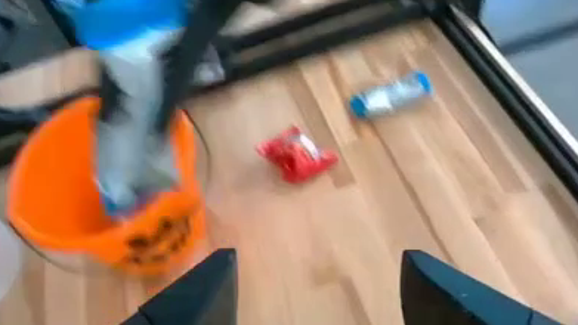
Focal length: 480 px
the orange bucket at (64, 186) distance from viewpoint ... 46.4 centimetres
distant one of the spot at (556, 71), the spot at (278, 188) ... the spot at (556, 71)
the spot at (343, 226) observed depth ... 48.5 centimetres
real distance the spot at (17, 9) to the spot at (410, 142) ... 217.1 centimetres
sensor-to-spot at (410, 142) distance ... 53.2 centimetres
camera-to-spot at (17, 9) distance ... 212.7 centimetres
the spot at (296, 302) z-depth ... 44.6 centimetres
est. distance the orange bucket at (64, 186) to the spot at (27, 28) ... 204.2 centimetres
